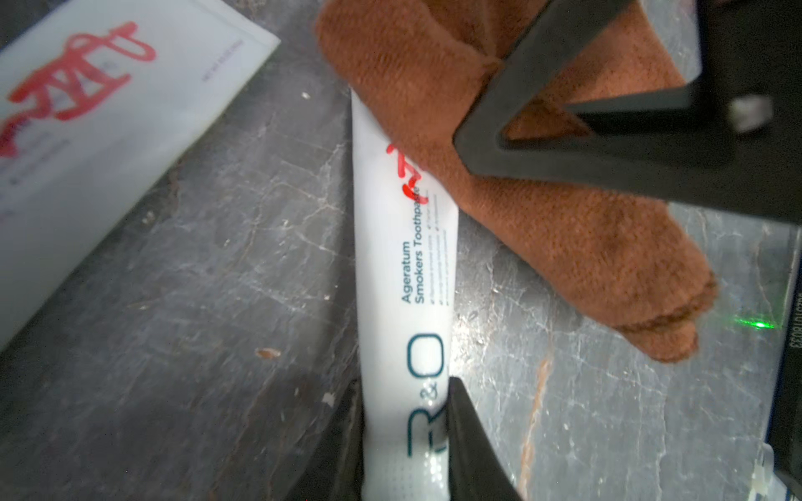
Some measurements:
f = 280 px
Which way and how far, horizontally and vertically, to line the fingers up with the tube at <403, 268>? Measure in inches. Format: JSON Use signs: + is right and up. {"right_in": 0.0, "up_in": 1.6}
please estimate depth for the tube at <403, 268>
Measure in inches. Format: JSON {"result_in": 3.5}
